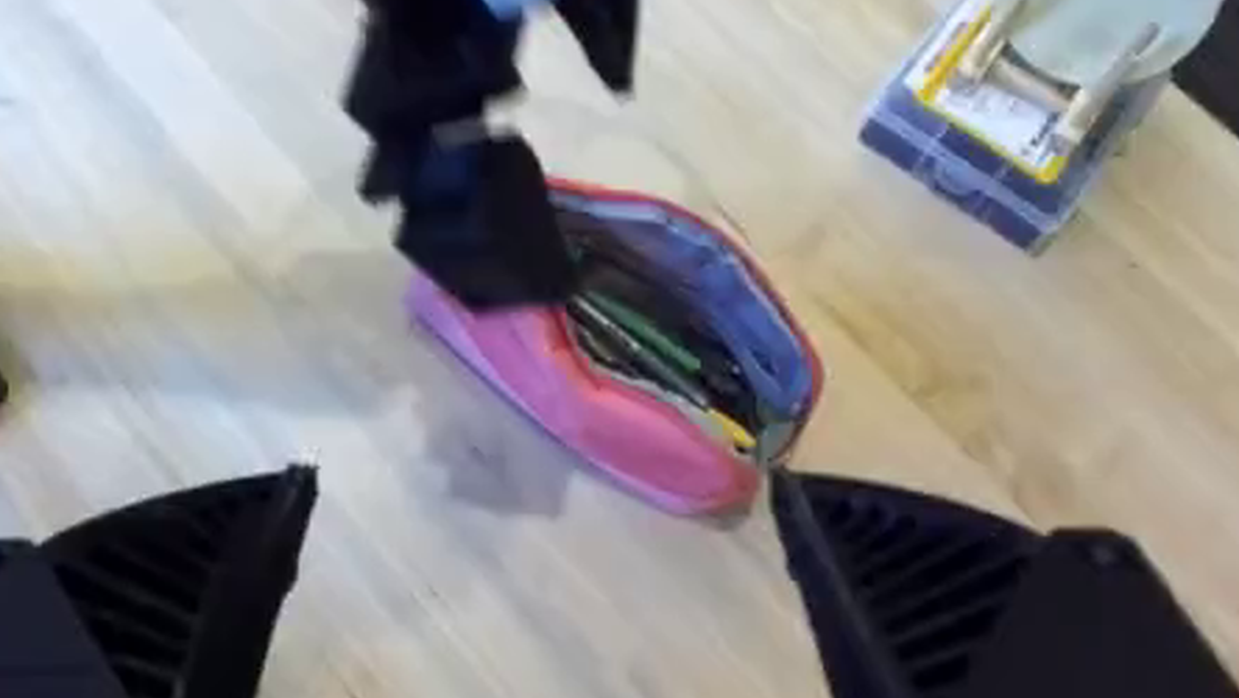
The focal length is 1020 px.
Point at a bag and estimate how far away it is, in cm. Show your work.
Pixel: (637, 414)
Edge pixels: (549, 431), (712, 226)
Span in pixels = √((712 - 549)² + (431 - 226)²) = 262 px
Real span ≈ 13.0 cm
Depth = focal length × real span / span in pixels = 1020 × 13.0 / 262 = 50.6 cm
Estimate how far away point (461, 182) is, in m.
0.318
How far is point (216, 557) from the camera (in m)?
0.153
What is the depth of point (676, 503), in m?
0.525
